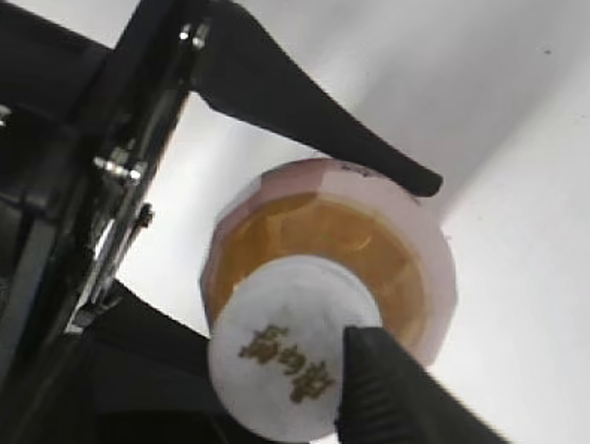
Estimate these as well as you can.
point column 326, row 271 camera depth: 13 centimetres.
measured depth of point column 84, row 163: 16 centimetres.
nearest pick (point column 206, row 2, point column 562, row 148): Point column 206, row 2.
